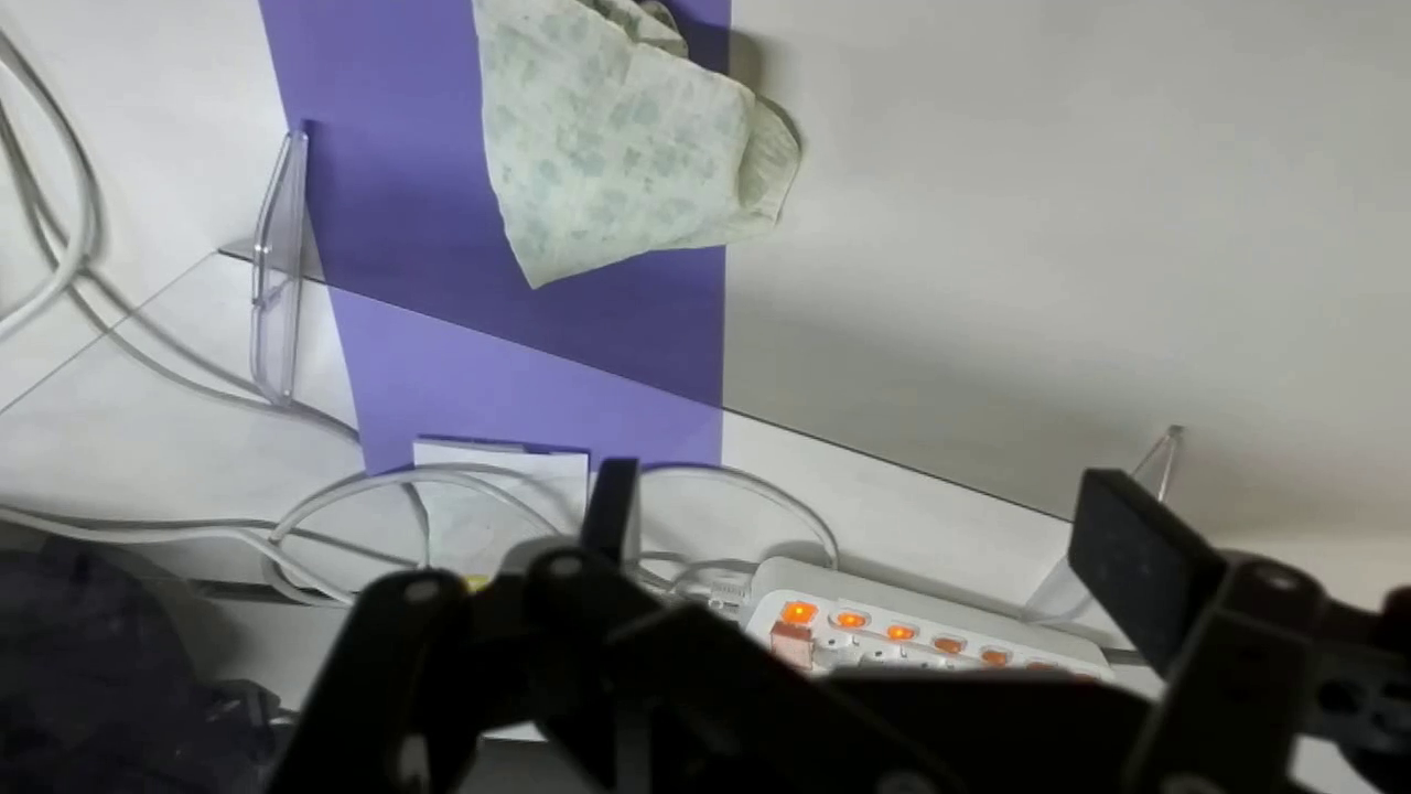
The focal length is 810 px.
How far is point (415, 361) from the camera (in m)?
0.55
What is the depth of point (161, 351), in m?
0.55
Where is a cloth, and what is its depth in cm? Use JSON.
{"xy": [618, 145], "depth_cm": 43.3}
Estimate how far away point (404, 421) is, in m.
0.58
